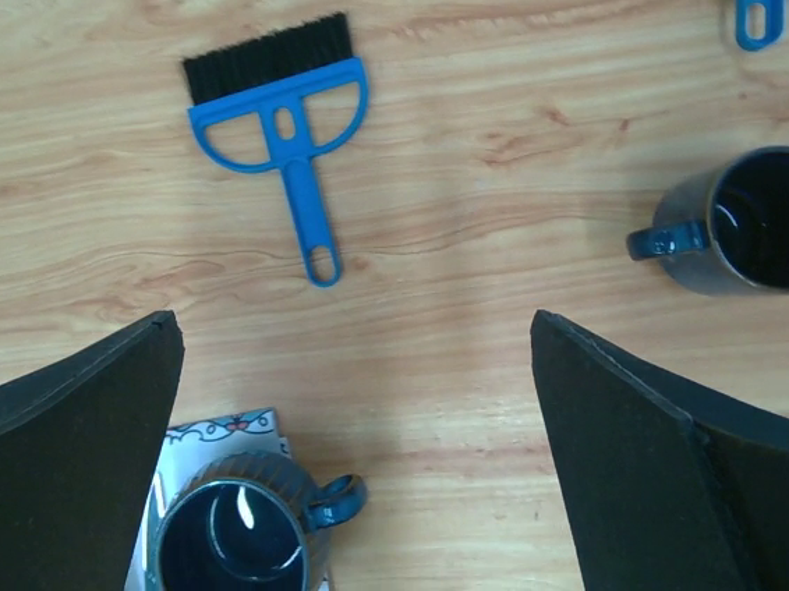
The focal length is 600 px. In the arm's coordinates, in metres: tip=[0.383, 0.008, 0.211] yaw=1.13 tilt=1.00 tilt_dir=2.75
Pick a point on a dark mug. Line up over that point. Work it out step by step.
Dark mug: at (241, 538)
Spot straight below the gripper: (378, 325)
Error right in the picture ≈ -0.076 m
Error up in the picture ≈ -0.117 m
Picture right, in the arm's axes = (cos(yaw), sin(yaw)) = (cos(1.13), sin(1.13)) = (0.427, 0.904)
Picture up, in the arm's axes = (-sin(yaw), cos(yaw)) = (-0.904, 0.427)
Move = error right * picture right + error up * picture up = -0.076 * (0.427, 0.904) + (-0.117) * (-0.904, 0.427) = (0.073, -0.119) m
Target = tip + move = (0.383, 0.008) + (0.073, -0.119) = (0.456, -0.111) m
Distance to move = sqrt(0.073^2 + (-0.119)^2) = 0.140 m
Lined up already (within 0.02 m)? 0.140 >= 0.02, so no
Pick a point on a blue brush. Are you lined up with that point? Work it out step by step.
Blue brush: at (257, 75)
Spot straight below the gripper: (378, 325)
Error right in the picture ≈ -0.071 m
Error up in the picture ≈ 0.148 m
Picture right, in the arm's axes = (cos(yaw), sin(yaw)) = (cos(1.13), sin(1.13)) = (0.427, 0.904)
Picture up, in the arm's axes = (-sin(yaw), cos(yaw)) = (-0.904, 0.427)
Move = error right * picture right + error up * picture up = -0.071 * (0.427, 0.904) + 0.148 * (-0.904, 0.427) = (-0.164, -0.001) m
Target = tip + move = (0.383, 0.008) + (-0.164, -0.001) = (0.219, 0.007) m
Distance to move = sqrt((-0.164)^2 + (-0.001)^2) = 0.164 m
Lined up (within 0.02 m)? 0.164 >= 0.02, so no
